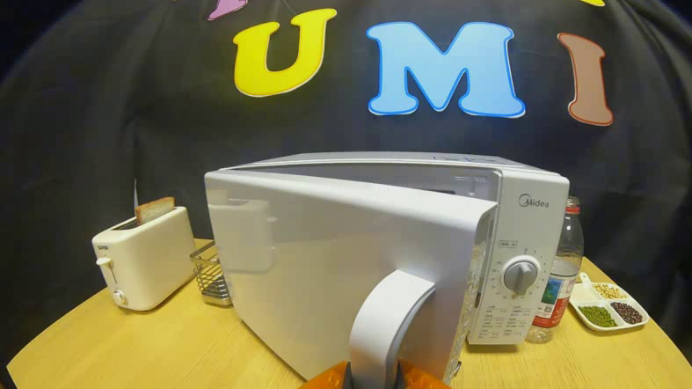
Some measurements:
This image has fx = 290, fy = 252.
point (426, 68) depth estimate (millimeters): 589
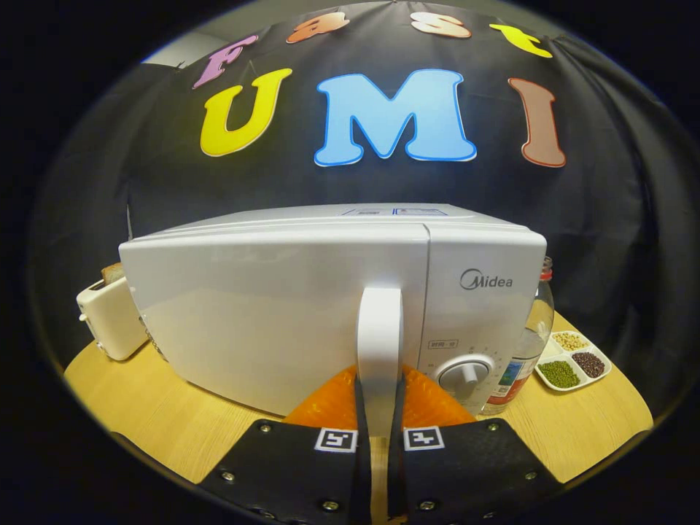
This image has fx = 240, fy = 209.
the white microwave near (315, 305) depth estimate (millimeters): 124
